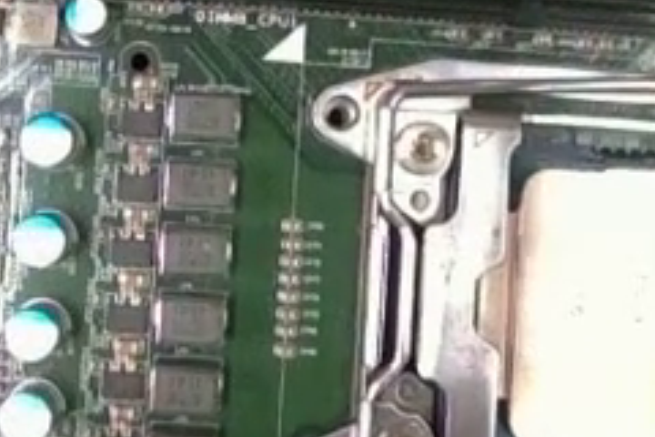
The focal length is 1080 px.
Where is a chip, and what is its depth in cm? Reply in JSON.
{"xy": [200, 116], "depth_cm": 16.7}
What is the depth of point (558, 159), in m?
0.170
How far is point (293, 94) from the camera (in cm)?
17.5
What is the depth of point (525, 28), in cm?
17.6
